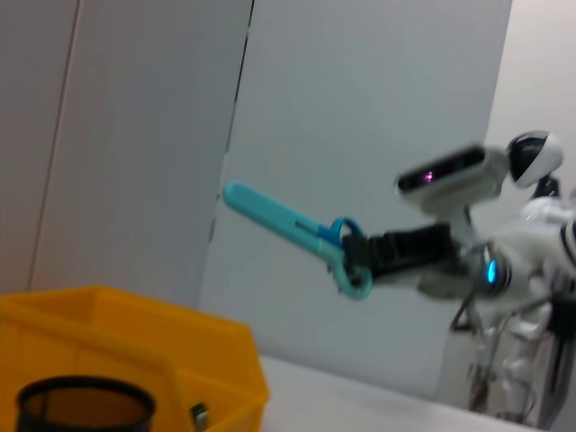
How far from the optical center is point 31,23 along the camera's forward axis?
1.614 ft

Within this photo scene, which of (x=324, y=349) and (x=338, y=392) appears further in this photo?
(x=324, y=349)

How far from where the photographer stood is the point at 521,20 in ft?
8.11

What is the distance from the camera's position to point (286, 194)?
35.48 inches

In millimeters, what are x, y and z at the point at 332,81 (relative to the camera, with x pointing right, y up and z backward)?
(82, 221, -886)

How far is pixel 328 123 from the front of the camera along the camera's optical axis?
0.89 meters

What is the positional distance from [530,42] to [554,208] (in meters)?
0.95

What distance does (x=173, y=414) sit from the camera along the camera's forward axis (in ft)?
1.34

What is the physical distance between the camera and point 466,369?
2494 mm

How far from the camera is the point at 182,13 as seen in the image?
728mm

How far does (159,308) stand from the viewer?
0.57m

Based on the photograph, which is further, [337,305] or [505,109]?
[505,109]

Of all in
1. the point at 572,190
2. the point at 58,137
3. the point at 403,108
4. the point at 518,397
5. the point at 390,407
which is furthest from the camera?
the point at 572,190

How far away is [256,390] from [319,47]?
58.2 centimetres

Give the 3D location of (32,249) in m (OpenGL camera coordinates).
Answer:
(-0.246, -0.031, -0.546)

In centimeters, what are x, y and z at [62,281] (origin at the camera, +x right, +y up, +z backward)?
(-23.7, -6.8, -59.7)

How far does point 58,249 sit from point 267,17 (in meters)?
0.55

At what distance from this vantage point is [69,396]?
374 millimetres

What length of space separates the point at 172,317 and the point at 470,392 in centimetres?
222.3

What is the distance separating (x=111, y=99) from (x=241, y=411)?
1.201ft

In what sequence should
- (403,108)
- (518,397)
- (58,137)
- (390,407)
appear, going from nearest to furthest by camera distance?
(58,137), (390,407), (403,108), (518,397)

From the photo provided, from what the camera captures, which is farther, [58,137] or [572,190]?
[572,190]

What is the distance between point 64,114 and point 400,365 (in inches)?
23.21
